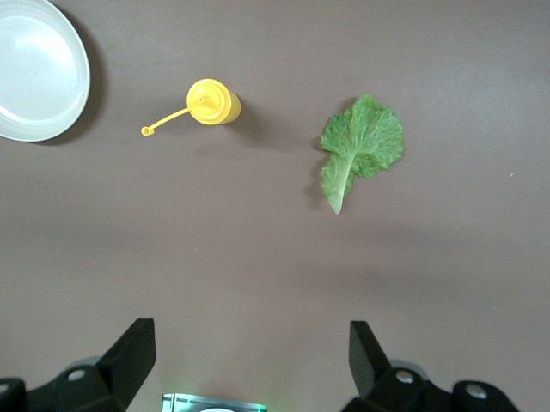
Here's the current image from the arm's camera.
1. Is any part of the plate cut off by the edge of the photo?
Yes, part of the plate is out of the frame.
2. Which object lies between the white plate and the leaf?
The yellow object with a thin spout
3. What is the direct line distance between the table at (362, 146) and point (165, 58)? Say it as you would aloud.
three hundred eleven millimetres
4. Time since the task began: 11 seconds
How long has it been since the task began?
11 seconds
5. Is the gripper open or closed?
Open
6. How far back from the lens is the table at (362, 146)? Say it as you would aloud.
four hundred eighty-seven millimetres
